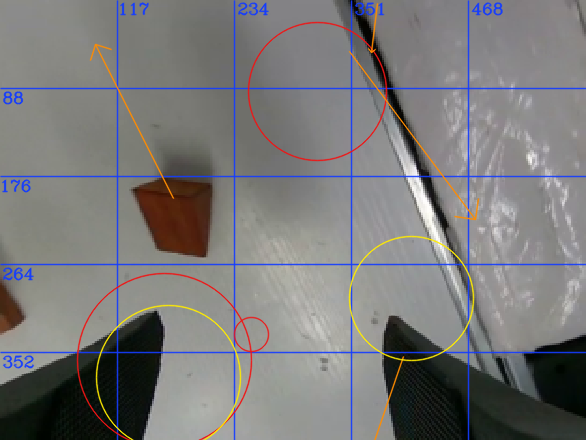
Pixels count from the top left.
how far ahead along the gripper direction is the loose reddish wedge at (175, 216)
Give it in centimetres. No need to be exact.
10 cm.
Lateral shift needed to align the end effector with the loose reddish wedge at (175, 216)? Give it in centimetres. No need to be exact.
Left 5 cm.
